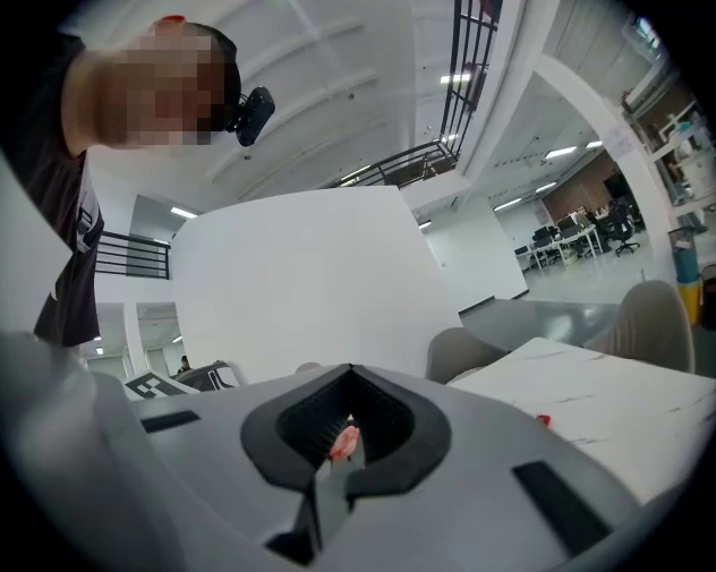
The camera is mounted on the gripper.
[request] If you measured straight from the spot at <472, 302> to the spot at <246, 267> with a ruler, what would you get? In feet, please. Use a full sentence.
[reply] Taking depth into account, the spot at <472, 302> and the spot at <246, 267> are 15.0 feet apart.
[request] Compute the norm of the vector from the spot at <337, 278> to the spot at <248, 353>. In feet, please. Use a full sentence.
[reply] A straight line from the spot at <337, 278> to the spot at <248, 353> would be 4.6 feet long.
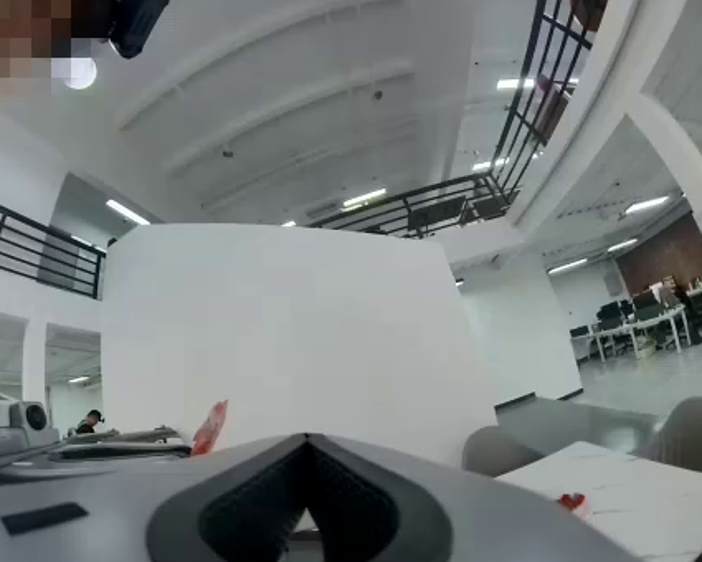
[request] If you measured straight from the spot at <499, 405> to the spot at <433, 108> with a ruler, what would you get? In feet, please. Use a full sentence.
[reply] Taking depth into account, the spot at <499, 405> and the spot at <433, 108> are 18.7 feet apart.
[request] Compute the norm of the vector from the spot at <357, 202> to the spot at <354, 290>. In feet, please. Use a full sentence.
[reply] A straight line from the spot at <357, 202> to the spot at <354, 290> would be 18.8 feet long.
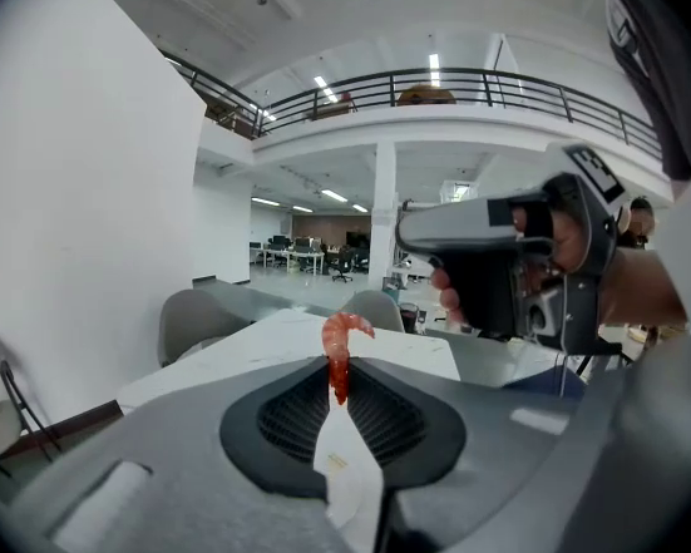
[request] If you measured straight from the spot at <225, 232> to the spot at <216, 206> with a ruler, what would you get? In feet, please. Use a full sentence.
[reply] Taking depth into account, the spot at <225, 232> and the spot at <216, 206> are 2.1 feet apart.
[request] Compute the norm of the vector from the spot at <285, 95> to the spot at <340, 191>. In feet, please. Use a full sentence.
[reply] A straight line from the spot at <285, 95> to the spot at <340, 191> would be 12.2 feet long.
